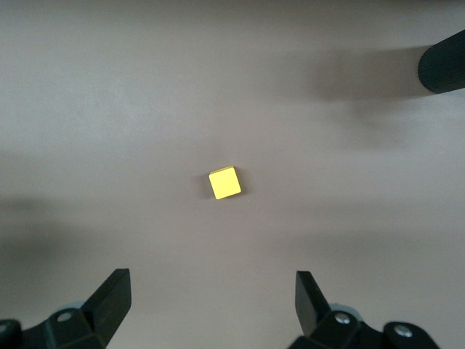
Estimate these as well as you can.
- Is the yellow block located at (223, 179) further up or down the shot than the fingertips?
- Up.
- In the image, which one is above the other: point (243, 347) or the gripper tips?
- The gripper tips.
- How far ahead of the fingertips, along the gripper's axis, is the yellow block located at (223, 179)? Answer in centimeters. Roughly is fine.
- Roughly 37 centimeters.
